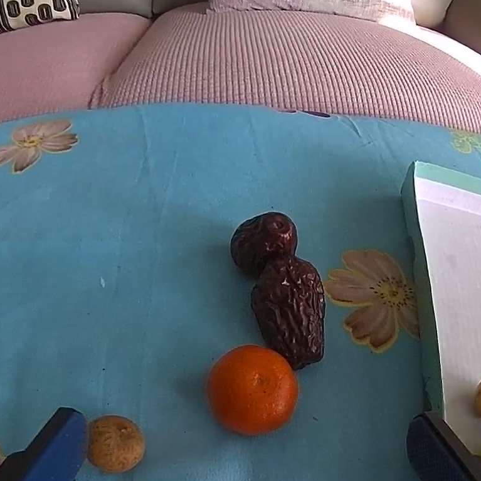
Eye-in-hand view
Input: If a flashlight at the small orange at pixel [253, 389] were aimed straight at the small brown fruit at pixel [113, 438], which way across the photo would its beam point, left or right?
Output: left
Input: If I crop a thin strip at a time from the right side, which of the wrinkled dark date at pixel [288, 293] or the small brown fruit at pixel [113, 438] stays in the picture longer?
Output: the small brown fruit
Input: If a loop walks image rows from top to bottom, which of the small orange at pixel [253, 389] or the wrinkled dark date does it hit first?
Output: the wrinkled dark date
